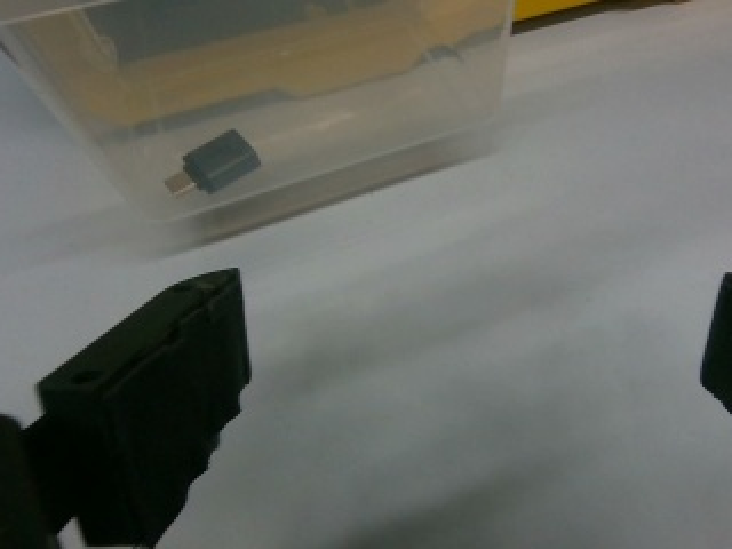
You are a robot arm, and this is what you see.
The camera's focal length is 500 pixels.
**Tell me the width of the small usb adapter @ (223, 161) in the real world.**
13 mm

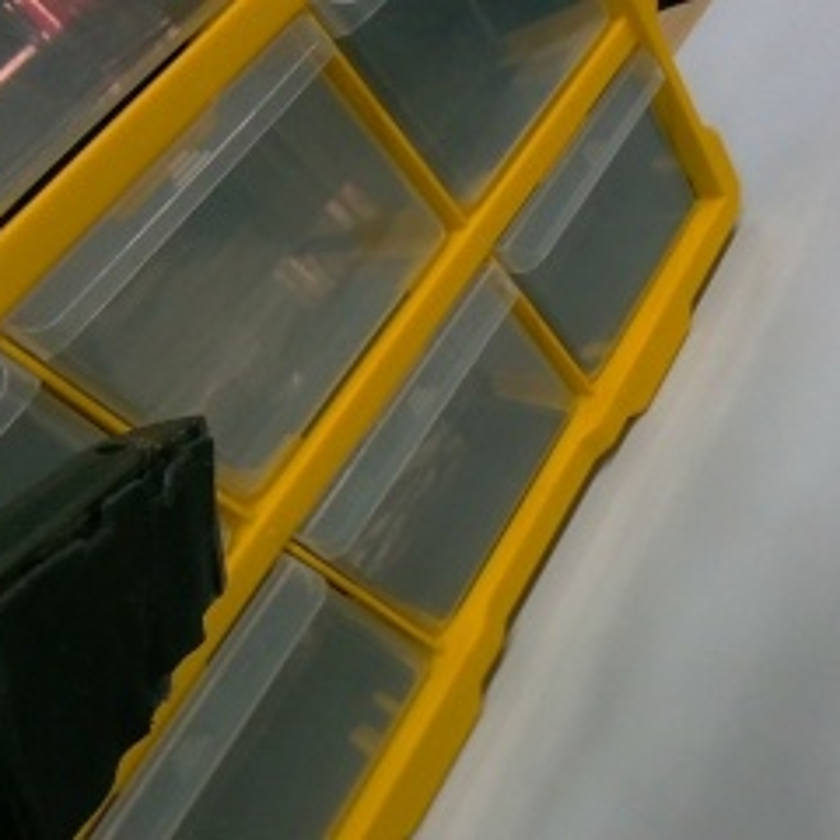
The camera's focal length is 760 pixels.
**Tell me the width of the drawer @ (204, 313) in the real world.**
78 mm

